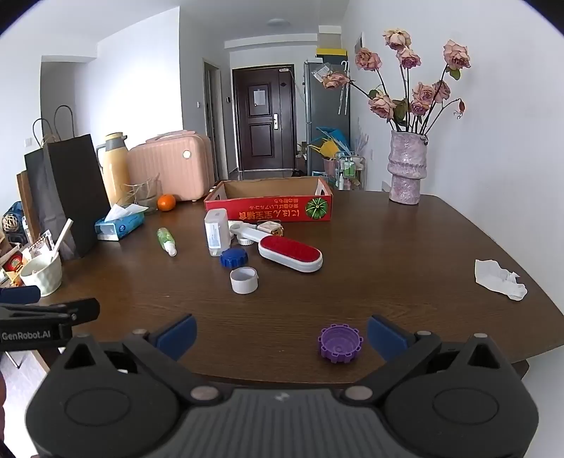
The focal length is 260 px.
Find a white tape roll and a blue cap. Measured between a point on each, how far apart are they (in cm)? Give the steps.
White tape roll: at (243, 277), depth ≈ 44.9 cm
Blue cap: at (233, 258), depth ≈ 49.7 cm
Offset in the image plane ≈ 4.1 cm
Depth offset = 49.7 - 44.9 = 4.8 cm
Straight-line distance = sqrt(offset in the image plane^2 + depth offset^2) = sqrt(4.1^2 + 4.8^2) = 6.3 cm
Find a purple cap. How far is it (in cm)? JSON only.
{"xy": [339, 342], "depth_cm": 31.0}
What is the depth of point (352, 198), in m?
0.840
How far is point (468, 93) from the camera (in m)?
0.566
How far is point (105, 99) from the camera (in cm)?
248.6
